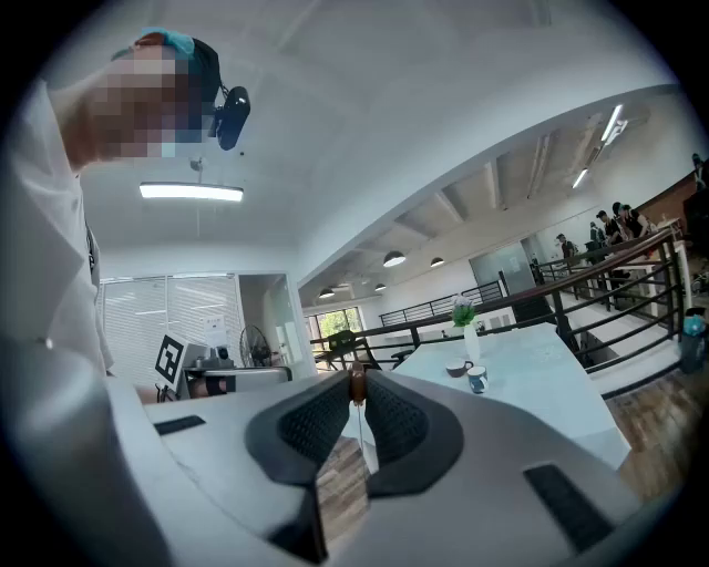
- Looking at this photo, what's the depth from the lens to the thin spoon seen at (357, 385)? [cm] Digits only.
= 10.1
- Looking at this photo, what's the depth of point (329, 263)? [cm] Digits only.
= 265.3
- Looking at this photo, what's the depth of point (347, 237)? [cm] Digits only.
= 215.9
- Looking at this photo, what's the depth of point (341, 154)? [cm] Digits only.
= 217.5
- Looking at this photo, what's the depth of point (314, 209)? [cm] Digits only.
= 277.6
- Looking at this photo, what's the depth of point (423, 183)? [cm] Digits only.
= 138.5
